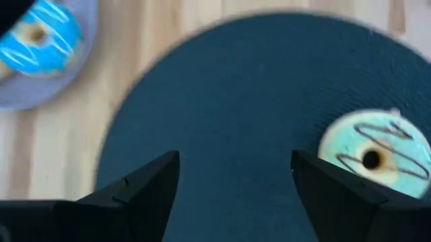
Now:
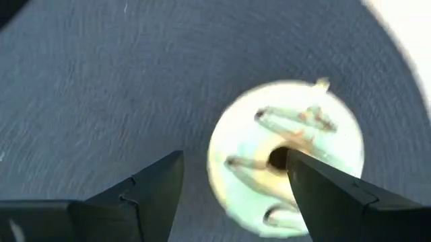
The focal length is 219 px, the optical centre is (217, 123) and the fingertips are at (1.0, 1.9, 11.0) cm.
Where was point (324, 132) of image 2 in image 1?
[403, 139]
